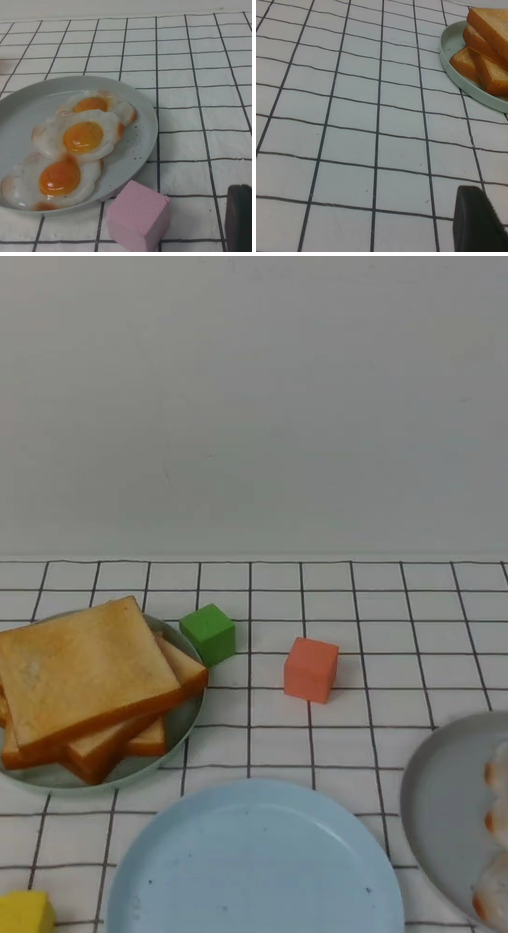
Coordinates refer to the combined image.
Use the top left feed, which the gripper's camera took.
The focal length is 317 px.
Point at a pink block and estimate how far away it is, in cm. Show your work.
Position in the image: (137, 213)
Endpoints: (109, 205), (166, 232)
Size in the image = √((166 − 109)² + (232 − 205)²) = 63 px
True size ≈ 4.8 cm
Distance = focal length × true size / size in the image = 317 × 4.8 / 63 = 24.2 cm
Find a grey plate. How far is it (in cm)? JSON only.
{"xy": [4, 129], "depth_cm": 33.6}
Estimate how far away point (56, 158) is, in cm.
29.3
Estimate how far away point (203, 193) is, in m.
0.269
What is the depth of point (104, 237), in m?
0.246
